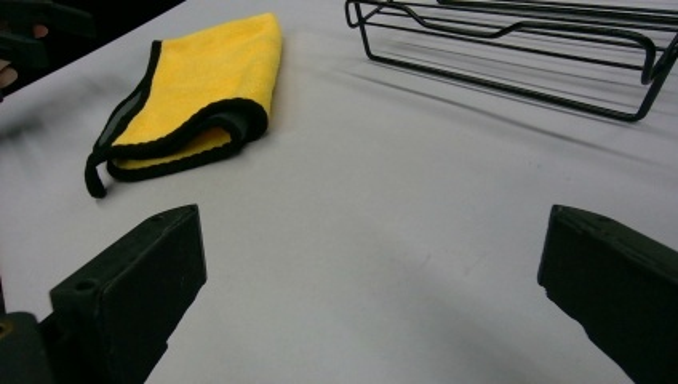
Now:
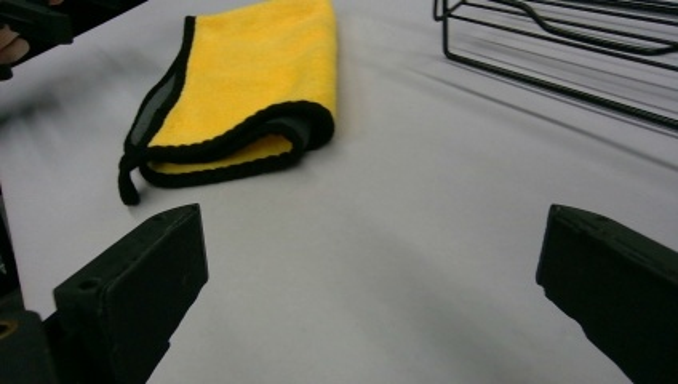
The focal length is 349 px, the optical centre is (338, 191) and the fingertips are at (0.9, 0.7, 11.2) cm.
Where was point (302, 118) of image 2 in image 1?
[239, 112]
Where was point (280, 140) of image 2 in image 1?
[221, 132]
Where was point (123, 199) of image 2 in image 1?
[90, 191]
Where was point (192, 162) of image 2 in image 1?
[150, 157]
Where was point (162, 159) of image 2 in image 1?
[124, 156]
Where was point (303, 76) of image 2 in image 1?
[243, 79]
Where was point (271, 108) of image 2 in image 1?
[211, 105]
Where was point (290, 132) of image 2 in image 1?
[228, 124]
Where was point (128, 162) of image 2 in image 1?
[94, 159]
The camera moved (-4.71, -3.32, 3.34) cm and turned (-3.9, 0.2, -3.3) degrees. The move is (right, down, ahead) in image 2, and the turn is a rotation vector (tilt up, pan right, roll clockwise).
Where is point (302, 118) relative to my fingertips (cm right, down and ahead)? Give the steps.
In image 1: (239, 112)
Lens distortion: small
With the camera's turn undone = (239, 112) rotated by (3.9, -0.2, 3.3) degrees = (241, 81)
Shift in x = 241 - 302 = -61 px
Pixels from centre = 241 - 338 = -97 px
Depth = (focal length · move right - pixels from centre · move ahead) / shift = (349 · (-4.71) - (-97) · 3.34) / (-61) = (-1643.79 - (-323.98)) / (-61) = -1319.81 / (-61) = 21.6 cm
Right of the camera = (x - centre x) · depth / focal length = (302 - 338) · 21.6 / 349 = -2.2 cm
Down from the camera = (y - centre y) · depth / focal length = (118 - 191) · 21.6 / 349 = -4.5 cm
From the fingertips = (right, down, depth) - fingertips = (-2.2, -4.5, 21.6) - (0.9, 0.7, 11.2) = (-3.1, -5.2, 10.4) cm
If I closed now, would that point be between the fingertips? no
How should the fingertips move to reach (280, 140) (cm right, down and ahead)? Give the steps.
In image 1: (221, 132)
Lens distortion: small
With the camera's turn undone = (221, 132) rotated by (3.9, -0.2, 3.3) degrees = (222, 100)
Shift in x = 222 - 280 = -58 px
Pixels from centre = 222 - 338 = -116 px
Depth = (focal length · move right - pixels from centre · move ahead) / shift = (349 · (-4.71) - (-116) · 3.34) / (-58) = (-1643.79 - (-387.44)) / (-58) = -1256.35 / (-58) = 21.7 cm
Right of the camera = (x - centre x) · depth / focal length = (280 - 338) · 21.7 / 349 = -3.6 cm
Down from the camera = (y - centre y) · depth / focal length = (140 - 191) · 21.7 / 349 = -3.2 cm
From the fingertips = (right, down, depth) - fingertips = (-3.6, -3.2, 21.7) - (0.9, 0.7, 11.2) = (-4.5, -3.9, 10.5) cm
If I closed now, would that point be between the fingertips? no
